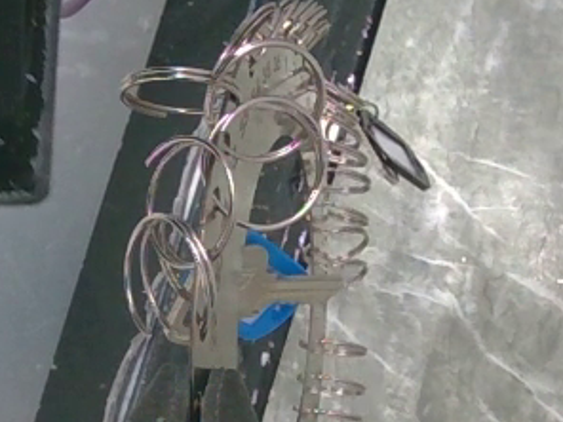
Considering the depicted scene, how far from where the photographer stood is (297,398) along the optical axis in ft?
1.075

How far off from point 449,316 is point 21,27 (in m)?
0.239

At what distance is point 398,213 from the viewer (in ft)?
1.093

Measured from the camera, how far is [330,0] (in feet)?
1.250

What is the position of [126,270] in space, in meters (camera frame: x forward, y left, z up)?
(0.377, 0.072, -0.028)

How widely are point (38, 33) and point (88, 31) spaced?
1.217 ft

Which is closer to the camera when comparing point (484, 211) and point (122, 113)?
point (484, 211)

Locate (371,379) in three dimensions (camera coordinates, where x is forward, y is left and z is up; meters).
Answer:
(0.317, -0.034, -0.065)

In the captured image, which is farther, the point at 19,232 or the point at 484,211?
the point at 19,232

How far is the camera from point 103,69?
44.0cm

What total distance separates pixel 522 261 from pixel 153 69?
7.23 inches

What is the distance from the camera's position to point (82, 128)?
43.4cm

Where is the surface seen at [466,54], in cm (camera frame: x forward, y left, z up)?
(34.1, -7.3, 6.2)

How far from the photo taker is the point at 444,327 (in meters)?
0.309

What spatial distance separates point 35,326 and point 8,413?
0.046 metres

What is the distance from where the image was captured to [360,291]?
330 millimetres

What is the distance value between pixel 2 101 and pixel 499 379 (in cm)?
23.5

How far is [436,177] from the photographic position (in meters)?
0.330

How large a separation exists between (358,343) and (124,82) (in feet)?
0.632

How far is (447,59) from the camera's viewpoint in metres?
0.344
